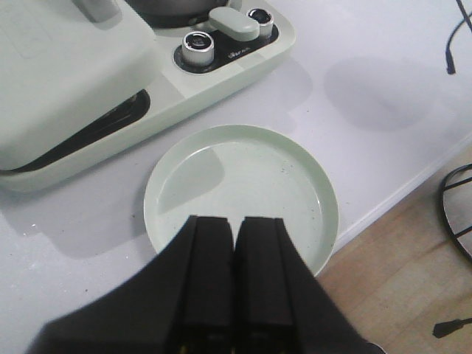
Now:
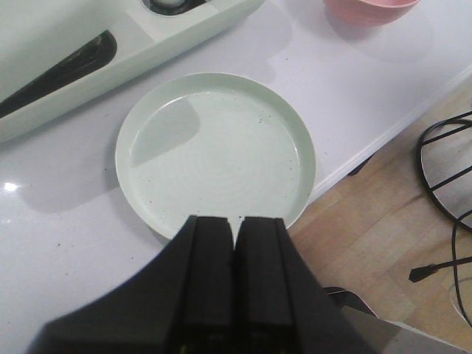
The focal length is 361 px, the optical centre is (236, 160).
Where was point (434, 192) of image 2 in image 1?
[458, 238]
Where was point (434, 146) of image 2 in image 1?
[457, 191]
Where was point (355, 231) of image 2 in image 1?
[377, 278]
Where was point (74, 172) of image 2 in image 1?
[103, 219]
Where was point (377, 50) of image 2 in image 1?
[396, 102]
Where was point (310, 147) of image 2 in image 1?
[332, 198]
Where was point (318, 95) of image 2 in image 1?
[338, 145]
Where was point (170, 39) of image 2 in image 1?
[199, 94]
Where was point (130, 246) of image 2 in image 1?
hidden
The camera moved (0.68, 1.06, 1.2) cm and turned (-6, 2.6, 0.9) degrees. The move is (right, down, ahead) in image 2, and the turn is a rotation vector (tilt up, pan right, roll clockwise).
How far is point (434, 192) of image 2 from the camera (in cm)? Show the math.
Match in image 1: (458, 238)
Lens distortion: small
With the camera's turn undone = (458, 238) rotated by (6, -2.6, -0.9) degrees = (434, 194)
Parallax in y = 194 − 192 = 2 px, too small to triangulate
Estimated depth ≈ 127.4 cm
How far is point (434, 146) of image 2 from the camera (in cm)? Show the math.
Match in image 1: (457, 191)
Lens distortion: small
With the camera's turn undone = (457, 191) rotated by (6, -2.6, -0.9) degrees = (435, 150)
Parallax in y = 150 − 146 = 4 px, too small to triangulate
Estimated depth ≈ 135.5 cm
